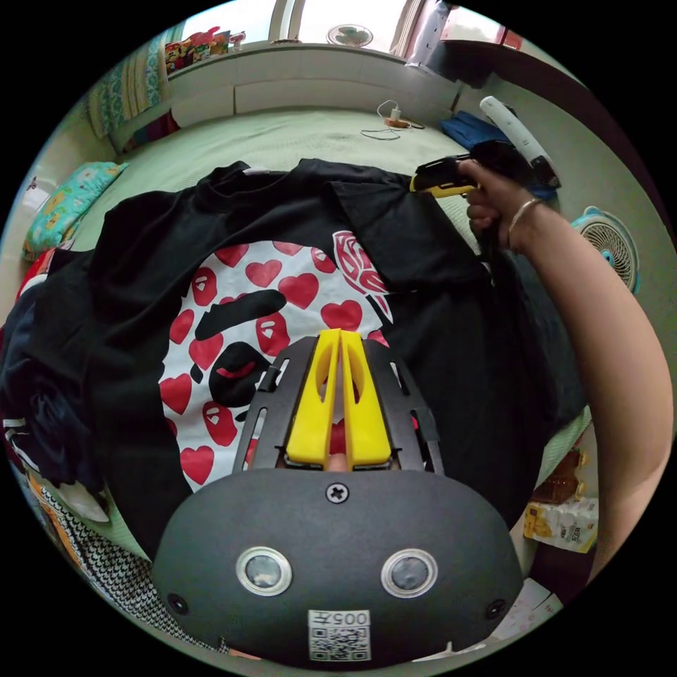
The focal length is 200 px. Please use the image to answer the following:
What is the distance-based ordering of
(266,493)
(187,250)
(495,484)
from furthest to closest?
(187,250) → (495,484) → (266,493)

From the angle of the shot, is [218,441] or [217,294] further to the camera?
[217,294]

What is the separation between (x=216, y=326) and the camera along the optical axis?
16.9 cm

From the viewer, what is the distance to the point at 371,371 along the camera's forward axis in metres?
0.10

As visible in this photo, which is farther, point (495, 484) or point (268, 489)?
point (495, 484)

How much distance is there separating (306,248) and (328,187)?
103mm

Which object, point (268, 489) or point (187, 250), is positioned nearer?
point (268, 489)

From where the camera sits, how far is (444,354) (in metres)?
0.17

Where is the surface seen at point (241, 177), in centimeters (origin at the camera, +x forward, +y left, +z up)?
(18.7, 13.4, 22.3)

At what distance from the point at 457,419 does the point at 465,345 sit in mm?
75

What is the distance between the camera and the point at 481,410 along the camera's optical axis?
0.530 ft

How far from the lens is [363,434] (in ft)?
0.23

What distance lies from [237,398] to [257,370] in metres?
0.03

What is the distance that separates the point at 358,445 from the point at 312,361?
4.9cm

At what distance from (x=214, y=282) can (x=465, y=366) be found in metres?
0.27

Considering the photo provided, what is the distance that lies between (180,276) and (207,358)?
0.10 m

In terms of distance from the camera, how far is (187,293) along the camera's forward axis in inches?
6.82

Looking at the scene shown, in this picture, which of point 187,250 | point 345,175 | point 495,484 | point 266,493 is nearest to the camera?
point 266,493

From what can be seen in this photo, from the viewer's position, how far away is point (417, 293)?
0.626 feet

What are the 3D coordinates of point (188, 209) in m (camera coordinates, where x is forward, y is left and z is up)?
(0.202, 0.232, 0.204)

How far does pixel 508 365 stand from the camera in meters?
0.18

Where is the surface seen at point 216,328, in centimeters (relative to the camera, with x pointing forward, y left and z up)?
(16.8, 12.1, 1.6)

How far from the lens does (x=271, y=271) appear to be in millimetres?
184
